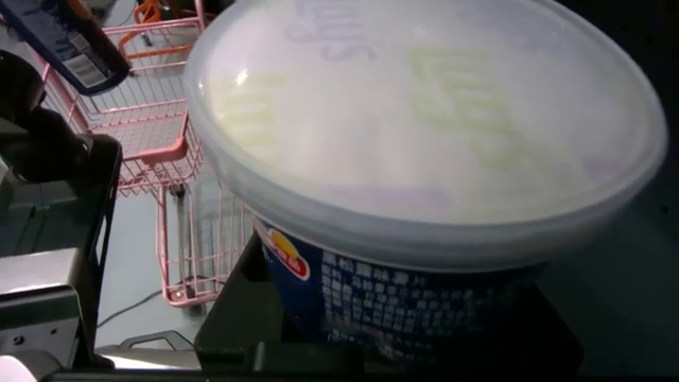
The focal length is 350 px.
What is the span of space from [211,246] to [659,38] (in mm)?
1218

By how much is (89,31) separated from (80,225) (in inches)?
9.25

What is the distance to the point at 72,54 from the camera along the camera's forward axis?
328 mm

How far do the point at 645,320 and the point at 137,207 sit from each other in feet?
4.973

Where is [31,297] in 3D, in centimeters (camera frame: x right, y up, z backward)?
(-33.2, -11.4, -37.5)

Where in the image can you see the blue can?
[424,281]

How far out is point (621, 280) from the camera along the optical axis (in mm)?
258

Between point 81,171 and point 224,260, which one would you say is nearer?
point 81,171

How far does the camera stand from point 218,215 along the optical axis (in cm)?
129.1

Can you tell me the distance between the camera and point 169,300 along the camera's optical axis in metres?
1.084

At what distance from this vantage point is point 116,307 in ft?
3.769

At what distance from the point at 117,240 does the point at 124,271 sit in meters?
0.141

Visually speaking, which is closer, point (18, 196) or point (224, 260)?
point (18, 196)

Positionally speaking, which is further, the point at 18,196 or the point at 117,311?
the point at 117,311

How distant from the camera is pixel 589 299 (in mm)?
250

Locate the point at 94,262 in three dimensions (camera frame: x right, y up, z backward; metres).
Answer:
(-0.298, -0.086, -0.423)

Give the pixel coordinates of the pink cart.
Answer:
[149, 138]

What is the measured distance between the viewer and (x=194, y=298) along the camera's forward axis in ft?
3.552

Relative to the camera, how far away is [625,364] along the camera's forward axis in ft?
0.737
